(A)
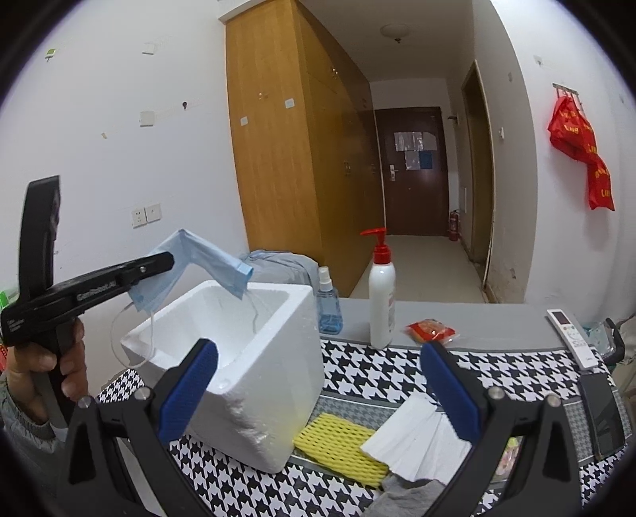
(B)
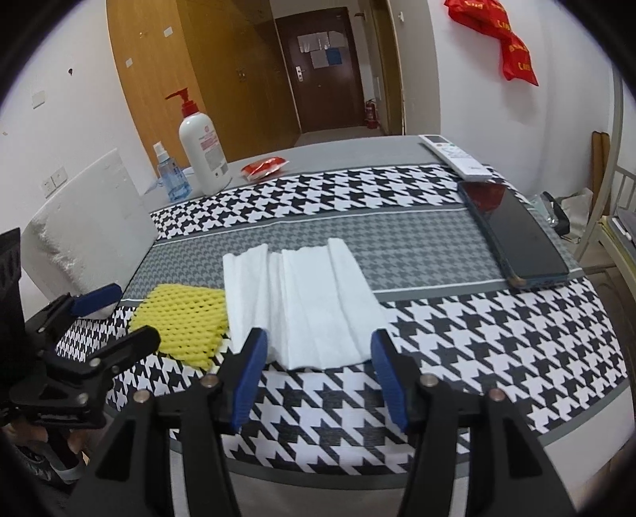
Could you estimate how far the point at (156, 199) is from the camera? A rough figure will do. 48 cm
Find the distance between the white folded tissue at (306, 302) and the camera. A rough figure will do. 18 cm
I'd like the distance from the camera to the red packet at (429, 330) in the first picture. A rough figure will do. 38 cm
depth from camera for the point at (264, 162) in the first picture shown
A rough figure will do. 145 cm
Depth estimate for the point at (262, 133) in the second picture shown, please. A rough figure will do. 197 cm
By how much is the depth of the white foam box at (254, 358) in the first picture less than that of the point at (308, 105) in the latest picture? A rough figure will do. 291 cm
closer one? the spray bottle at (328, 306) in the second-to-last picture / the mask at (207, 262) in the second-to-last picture the mask
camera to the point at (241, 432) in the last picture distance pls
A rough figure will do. 12 cm
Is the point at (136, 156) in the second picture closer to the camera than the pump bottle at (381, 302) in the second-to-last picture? no
